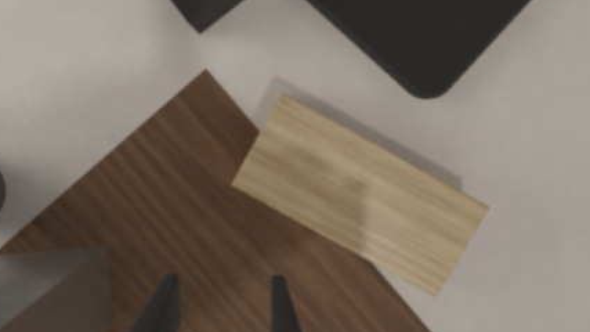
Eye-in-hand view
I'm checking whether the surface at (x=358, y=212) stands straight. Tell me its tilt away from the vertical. 90 deg
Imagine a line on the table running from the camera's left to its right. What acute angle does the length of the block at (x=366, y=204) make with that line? 29 deg
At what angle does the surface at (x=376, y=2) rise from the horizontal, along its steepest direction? 0 deg
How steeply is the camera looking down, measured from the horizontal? 83 deg
